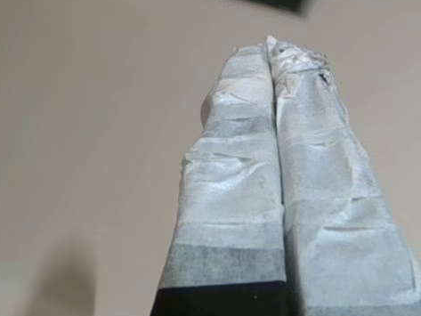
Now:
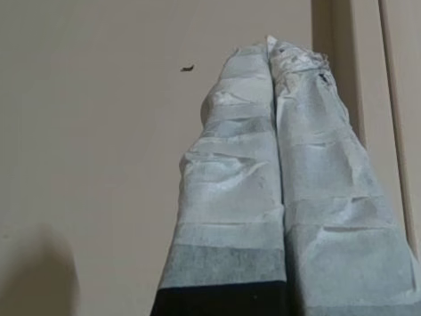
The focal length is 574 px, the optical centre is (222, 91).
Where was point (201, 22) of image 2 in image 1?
[413, 207]
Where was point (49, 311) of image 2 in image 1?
out of view
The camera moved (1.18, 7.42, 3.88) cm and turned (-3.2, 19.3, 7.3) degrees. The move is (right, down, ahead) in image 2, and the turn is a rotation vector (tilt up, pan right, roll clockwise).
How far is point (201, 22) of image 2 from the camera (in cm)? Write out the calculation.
Match in image 1: (413, 207)
Lens distortion: small
Corrected for the turn = (413, 207) rotated by (3.2, -19.3, -7.3) degrees = (223, 157)
Shift in y = 157 - 22 = 135 px
Pixels from centre = 157 - 91 = 66 px
Depth = (focal length * move down - pixels from centre * move ahead) / shift = (574 * 7.42 - 66 * 3.88) / 135 = (4259.08 - 256.08) / 135 = 4003 / 135 = 29.7 cm
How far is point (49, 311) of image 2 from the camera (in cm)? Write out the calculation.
Match in image 1: out of view, so can't triangulate
Depth by eye: about 20.8 cm
